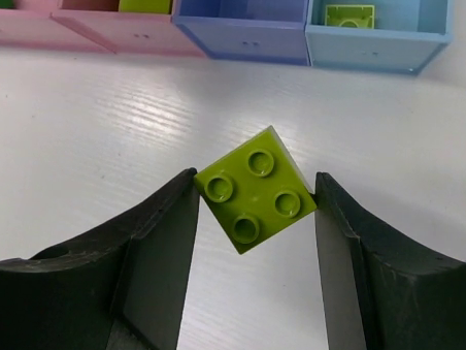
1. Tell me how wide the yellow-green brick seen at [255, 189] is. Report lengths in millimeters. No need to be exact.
~32 millimetres
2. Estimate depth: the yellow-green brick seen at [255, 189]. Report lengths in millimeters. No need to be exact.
~133 millimetres
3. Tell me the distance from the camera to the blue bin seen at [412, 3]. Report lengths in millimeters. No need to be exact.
~277 millimetres
